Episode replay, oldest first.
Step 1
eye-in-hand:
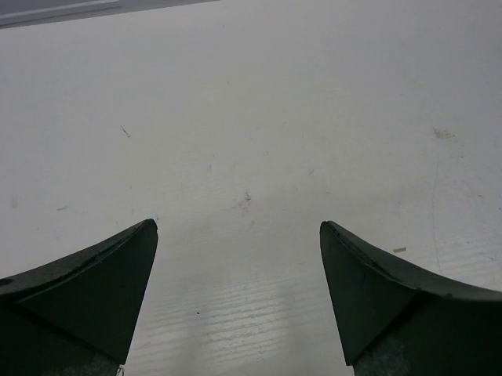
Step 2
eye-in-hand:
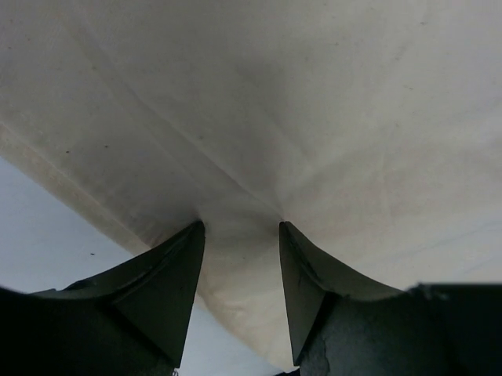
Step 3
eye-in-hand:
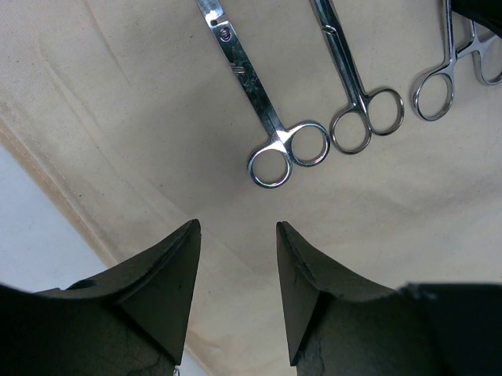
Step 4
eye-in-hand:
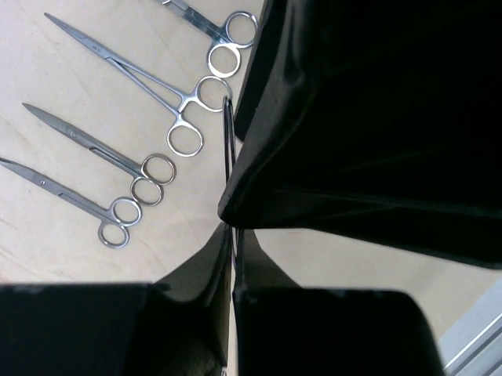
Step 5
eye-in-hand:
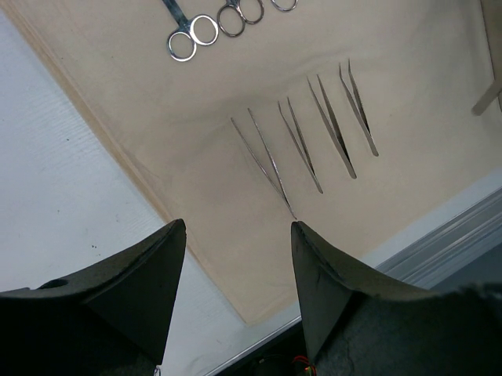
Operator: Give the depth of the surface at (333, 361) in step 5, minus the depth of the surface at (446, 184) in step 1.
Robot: -18.0 cm
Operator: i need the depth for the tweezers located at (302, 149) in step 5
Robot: 35.1 cm
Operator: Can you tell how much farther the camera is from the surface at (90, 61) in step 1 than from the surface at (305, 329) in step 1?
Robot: 13.2 cm
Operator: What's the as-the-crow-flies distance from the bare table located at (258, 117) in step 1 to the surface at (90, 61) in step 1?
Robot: 20.2 cm
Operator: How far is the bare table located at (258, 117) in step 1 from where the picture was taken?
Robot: 29.5 cm
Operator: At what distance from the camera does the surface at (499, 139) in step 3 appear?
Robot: 20.7 cm
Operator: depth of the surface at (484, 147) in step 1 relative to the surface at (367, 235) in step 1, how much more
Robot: 3.9 cm
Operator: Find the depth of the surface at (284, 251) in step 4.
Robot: 28.6 cm
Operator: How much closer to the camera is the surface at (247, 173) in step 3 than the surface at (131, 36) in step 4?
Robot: 5.6 cm
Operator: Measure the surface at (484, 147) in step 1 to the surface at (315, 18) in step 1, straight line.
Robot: 23.6 cm
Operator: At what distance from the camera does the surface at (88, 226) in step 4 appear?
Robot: 28.1 cm
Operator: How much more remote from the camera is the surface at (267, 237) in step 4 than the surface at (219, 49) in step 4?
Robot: 3.8 cm
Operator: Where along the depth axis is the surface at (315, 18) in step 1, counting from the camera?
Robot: 37.1 cm
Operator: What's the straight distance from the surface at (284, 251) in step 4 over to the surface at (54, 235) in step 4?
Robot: 21.4 cm
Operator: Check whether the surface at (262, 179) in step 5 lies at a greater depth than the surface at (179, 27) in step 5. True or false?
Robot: true
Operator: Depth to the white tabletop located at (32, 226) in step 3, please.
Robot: 17.8 cm
